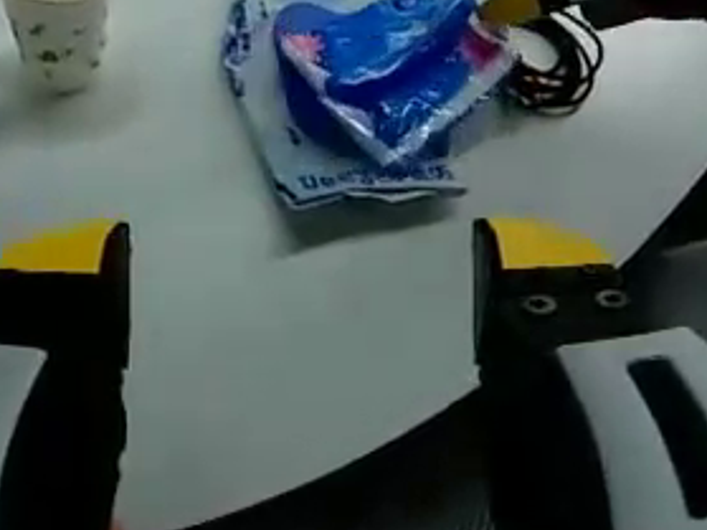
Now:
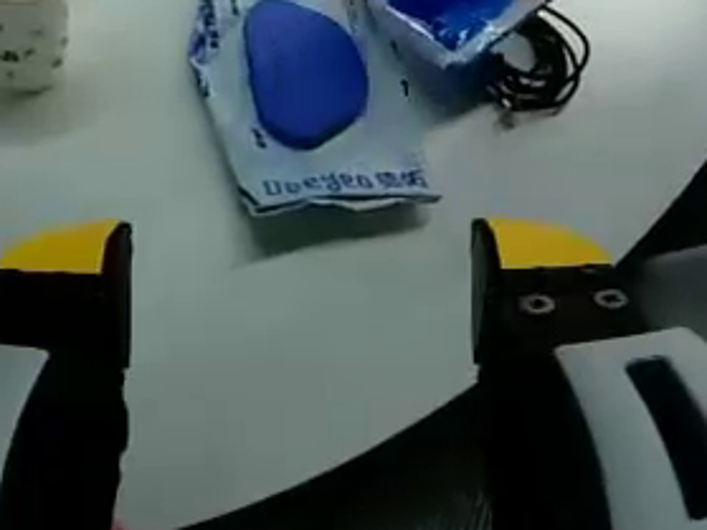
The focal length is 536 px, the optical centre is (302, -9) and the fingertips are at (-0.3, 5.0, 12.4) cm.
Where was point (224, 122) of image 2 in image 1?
[258, 121]
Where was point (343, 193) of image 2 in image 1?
[376, 187]
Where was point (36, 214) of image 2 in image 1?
[73, 211]
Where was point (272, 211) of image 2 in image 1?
[309, 204]
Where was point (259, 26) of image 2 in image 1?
[289, 29]
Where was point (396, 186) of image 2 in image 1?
[425, 180]
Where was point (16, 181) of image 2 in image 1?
[54, 178]
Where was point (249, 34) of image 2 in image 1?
[279, 36]
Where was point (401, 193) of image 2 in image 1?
[431, 187]
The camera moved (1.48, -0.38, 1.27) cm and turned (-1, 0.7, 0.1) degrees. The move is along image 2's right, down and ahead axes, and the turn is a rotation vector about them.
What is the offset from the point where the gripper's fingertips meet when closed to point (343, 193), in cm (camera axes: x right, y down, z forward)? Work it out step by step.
Match in image 1: (376, 187)
Lens distortion: too large to triangulate
Depth ≈ 24.7 cm
Right of the camera ≈ 2.0 cm
Down from the camera ≈ 9.9 cm
Offset = (right, down, depth) - fingertips = (2.0, 9.9, 24.7) - (-0.3, 5.0, 12.4) = (2.3, 4.9, 12.3) cm
Between the fingers? no
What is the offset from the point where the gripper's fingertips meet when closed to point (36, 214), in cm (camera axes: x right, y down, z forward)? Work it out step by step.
Match in image 1: (73, 211)
Lens distortion: too large to triangulate
Depth ≈ 22.5 cm
Right of the camera ≈ -13.2 cm
Down from the camera ≈ 11.0 cm
Offset = (right, down, depth) - fingertips = (-13.2, 11.0, 22.5) - (-0.3, 5.0, 12.4) = (-12.9, 6.0, 10.1) cm
Between the fingers? no
